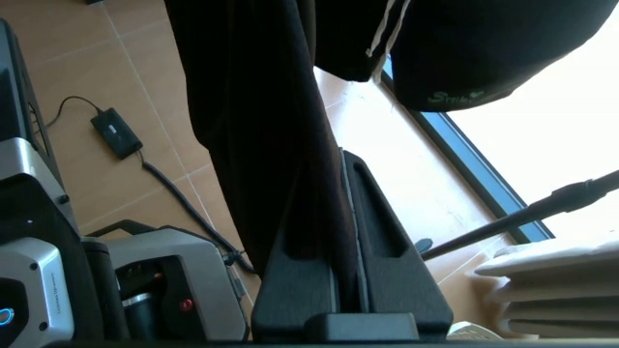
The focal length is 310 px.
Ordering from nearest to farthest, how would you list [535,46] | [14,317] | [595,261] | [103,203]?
1. [14,317]
2. [535,46]
3. [595,261]
4. [103,203]

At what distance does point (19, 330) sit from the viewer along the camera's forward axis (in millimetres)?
293

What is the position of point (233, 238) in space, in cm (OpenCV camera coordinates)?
(-28.2, 23.3, 114.4)

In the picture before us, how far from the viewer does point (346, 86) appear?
1447 millimetres

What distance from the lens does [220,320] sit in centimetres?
78.7

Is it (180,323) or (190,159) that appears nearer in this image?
(180,323)

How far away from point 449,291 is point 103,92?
1.623 metres

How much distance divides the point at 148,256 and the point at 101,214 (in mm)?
449

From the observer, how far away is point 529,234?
1166 mm

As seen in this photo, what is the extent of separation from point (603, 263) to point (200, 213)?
1193 mm

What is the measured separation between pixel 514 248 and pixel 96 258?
1.215m

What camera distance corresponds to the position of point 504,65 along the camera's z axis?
1.669ft

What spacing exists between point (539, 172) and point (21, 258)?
1474 millimetres

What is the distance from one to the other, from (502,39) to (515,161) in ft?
3.173

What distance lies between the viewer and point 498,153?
1.305m

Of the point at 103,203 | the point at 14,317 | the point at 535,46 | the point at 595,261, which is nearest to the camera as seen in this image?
the point at 14,317

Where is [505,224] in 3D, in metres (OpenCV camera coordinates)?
(0.316, 0.080, 0.500)

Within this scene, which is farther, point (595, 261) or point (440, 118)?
point (440, 118)

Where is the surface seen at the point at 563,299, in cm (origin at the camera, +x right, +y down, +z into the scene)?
(70.5, 34.6, 85.9)

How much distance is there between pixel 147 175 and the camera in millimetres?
1203

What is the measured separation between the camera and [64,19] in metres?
1.459

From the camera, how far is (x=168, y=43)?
4.791 ft
